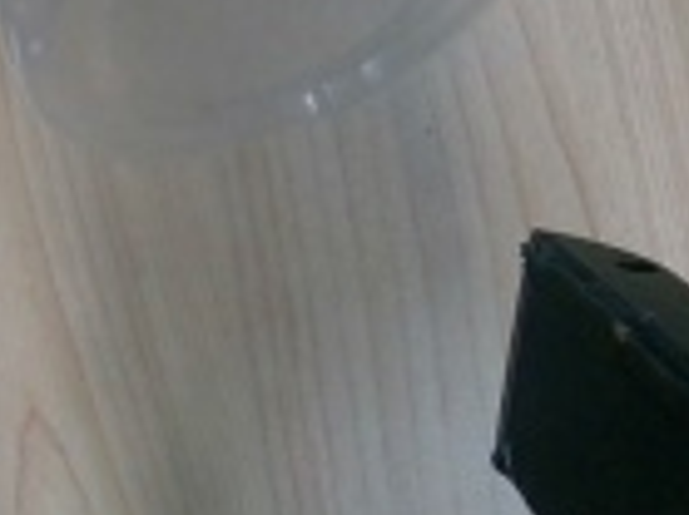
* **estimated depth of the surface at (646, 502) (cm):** 8.6
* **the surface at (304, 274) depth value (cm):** 22.9
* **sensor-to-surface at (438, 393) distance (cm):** 23.9
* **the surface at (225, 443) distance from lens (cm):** 22.4
